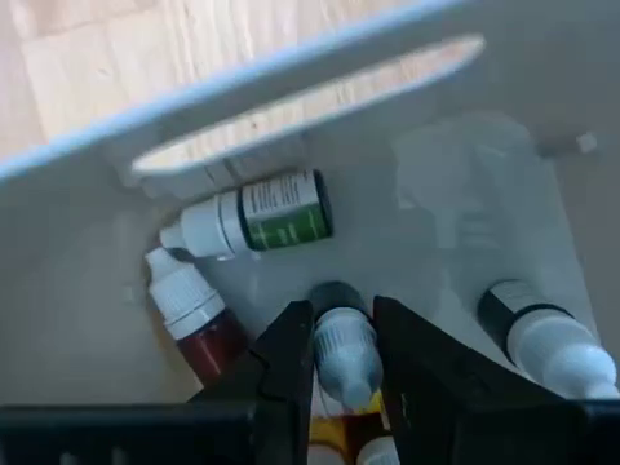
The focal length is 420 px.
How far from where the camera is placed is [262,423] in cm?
3.8

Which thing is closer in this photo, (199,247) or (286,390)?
(286,390)

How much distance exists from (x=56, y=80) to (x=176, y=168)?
0.05 metres

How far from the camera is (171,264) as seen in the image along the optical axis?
12.0cm

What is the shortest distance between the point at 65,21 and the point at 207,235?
3.11 inches

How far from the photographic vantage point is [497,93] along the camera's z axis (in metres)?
0.12

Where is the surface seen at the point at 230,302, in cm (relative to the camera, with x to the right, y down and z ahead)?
(-2.5, 2.2, 12.9)

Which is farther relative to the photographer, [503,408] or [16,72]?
[16,72]

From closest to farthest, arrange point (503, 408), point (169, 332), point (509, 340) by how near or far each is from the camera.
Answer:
point (503, 408) < point (509, 340) < point (169, 332)

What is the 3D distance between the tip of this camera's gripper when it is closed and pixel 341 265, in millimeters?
20

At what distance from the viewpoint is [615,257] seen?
0.389 ft

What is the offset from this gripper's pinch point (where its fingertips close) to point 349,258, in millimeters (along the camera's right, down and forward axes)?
(4, -12, 17)

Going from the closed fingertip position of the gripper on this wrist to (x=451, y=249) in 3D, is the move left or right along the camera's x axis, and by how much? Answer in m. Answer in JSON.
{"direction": "right", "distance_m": 0.034}

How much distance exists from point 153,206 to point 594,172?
0.12 m

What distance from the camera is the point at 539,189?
12.0cm

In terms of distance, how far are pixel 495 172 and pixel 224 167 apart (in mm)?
78

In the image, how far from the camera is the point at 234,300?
5.08 inches

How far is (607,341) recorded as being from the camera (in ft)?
0.40

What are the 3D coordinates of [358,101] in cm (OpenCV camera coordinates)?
(1.4, -3.7, 12.0)

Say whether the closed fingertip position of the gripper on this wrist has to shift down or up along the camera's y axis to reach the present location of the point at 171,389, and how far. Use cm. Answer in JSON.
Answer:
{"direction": "down", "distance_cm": 3.1}

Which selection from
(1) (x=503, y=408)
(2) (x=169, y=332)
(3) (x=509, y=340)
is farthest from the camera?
(2) (x=169, y=332)

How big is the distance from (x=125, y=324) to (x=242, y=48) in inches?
3.54

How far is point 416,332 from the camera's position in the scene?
8.3cm

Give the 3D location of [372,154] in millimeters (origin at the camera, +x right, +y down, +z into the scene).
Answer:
(18, -23, 123)

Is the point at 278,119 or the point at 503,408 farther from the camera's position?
the point at 278,119

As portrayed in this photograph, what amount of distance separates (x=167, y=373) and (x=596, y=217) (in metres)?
0.14

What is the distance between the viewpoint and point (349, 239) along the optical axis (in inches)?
4.98
